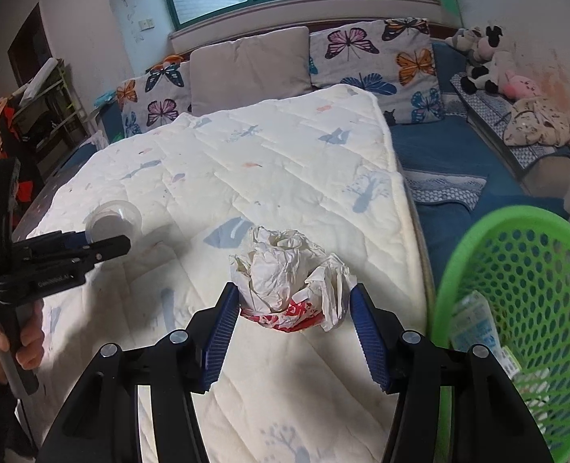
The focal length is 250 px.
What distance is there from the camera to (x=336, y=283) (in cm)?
11.0

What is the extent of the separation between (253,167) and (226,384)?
0.243 metres

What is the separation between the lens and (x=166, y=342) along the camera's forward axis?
68 millimetres

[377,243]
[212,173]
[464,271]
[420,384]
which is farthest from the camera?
[212,173]

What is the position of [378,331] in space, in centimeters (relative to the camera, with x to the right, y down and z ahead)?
(3.2, 3.5, 7.6)

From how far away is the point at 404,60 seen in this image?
2.459ft

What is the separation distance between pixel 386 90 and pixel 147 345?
3.514 ft

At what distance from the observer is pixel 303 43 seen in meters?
0.811

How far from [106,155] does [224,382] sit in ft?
2.129

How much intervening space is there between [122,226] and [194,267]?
8.5cm

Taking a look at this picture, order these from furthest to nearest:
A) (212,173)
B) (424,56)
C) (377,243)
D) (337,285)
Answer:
(424,56) > (212,173) > (377,243) > (337,285)

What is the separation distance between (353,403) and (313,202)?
17.9 centimetres

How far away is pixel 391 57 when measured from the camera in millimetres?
752

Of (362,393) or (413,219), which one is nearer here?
(362,393)

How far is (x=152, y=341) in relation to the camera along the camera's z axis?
0.174m

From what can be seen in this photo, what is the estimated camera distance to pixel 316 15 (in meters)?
1.223

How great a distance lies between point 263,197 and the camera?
0.260 meters

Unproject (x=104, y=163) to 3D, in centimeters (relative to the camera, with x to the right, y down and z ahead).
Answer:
(-45.3, -16.5, 48.3)

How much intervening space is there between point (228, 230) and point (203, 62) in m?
1.097

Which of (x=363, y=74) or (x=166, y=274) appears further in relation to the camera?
(x=363, y=74)

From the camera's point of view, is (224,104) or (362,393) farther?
(224,104)

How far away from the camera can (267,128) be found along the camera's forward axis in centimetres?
37.1

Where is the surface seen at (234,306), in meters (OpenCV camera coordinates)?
(-0.023, 0.033, 0.105)
